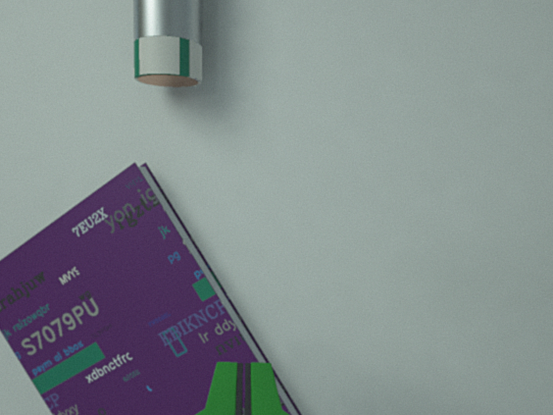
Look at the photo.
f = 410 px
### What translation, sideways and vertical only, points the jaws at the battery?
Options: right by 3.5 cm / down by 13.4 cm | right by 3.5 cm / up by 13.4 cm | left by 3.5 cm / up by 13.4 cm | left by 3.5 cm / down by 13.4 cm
left by 3.5 cm / up by 13.4 cm

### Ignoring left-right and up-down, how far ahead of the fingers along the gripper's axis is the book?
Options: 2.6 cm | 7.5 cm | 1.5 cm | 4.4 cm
7.5 cm

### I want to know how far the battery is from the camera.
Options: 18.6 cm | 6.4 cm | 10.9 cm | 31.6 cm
18.6 cm

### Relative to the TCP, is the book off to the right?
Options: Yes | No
No

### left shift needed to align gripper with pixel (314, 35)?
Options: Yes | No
No

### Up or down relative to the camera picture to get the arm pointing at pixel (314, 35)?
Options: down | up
up

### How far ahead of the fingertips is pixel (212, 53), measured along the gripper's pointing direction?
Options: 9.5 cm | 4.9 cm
9.5 cm

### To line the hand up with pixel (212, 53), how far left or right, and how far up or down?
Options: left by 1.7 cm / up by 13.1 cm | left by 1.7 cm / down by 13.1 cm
left by 1.7 cm / up by 13.1 cm

